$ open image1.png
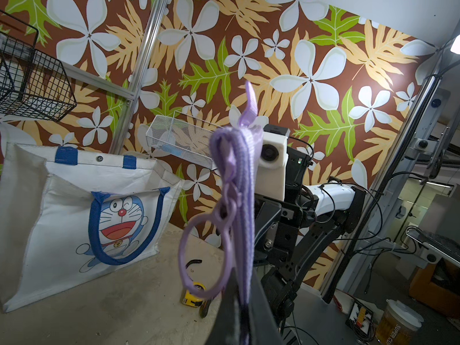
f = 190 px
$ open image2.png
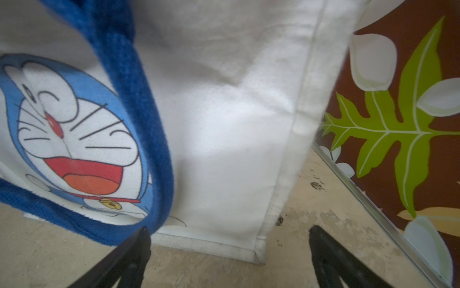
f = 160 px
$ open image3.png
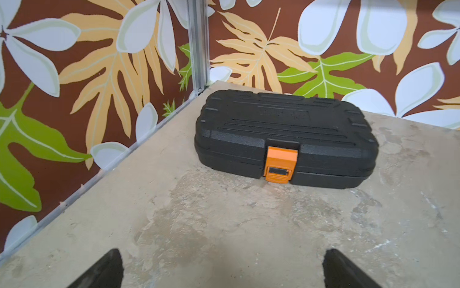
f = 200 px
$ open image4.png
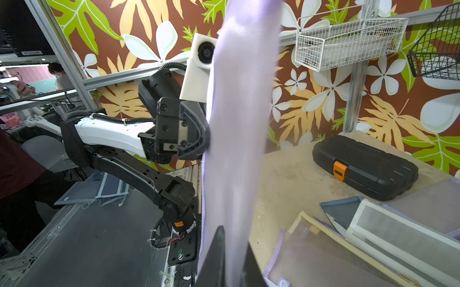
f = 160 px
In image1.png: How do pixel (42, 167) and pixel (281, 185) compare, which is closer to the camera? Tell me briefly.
pixel (281, 185)
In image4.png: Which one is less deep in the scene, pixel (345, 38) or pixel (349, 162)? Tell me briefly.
Pixel (349, 162), it seems.
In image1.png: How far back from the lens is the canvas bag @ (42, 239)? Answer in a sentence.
The canvas bag @ (42, 239) sits about 35.6 centimetres away.
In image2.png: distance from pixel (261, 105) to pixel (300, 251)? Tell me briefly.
About 19.1 centimetres apart.
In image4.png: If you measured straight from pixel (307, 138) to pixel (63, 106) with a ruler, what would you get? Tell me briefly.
Just about 107.4 centimetres.
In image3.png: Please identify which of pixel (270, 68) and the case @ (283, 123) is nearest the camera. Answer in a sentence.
The nearer one is the case @ (283, 123).
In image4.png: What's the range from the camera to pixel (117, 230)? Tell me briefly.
Depth: 51.8 centimetres.
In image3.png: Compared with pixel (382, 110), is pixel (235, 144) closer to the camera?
yes
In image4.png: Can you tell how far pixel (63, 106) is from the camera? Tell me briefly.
Depth: 65.7 centimetres.
